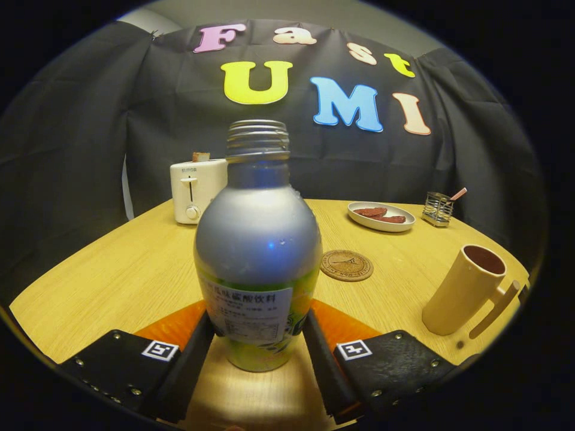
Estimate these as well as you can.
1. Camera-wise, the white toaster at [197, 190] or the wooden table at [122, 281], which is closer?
Weighing the white toaster at [197, 190] against the wooden table at [122, 281] for camera distance, the nearer is the wooden table.
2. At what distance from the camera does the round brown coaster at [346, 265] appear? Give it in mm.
Seen from the camera, the round brown coaster at [346, 265] lies at a depth of 265 mm.
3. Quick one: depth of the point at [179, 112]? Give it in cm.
The camera sees the point at [179, 112] at a depth of 58.9 cm.
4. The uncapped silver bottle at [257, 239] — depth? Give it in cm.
Looking through the camera, the uncapped silver bottle at [257, 239] is about 7.3 cm away.
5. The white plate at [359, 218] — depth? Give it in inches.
From the viewpoint of this photo, the white plate at [359, 218] is 17.6 in away.
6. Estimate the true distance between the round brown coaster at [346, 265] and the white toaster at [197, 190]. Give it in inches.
The vector from the round brown coaster at [346, 265] to the white toaster at [197, 190] has a length of 12.4 in.
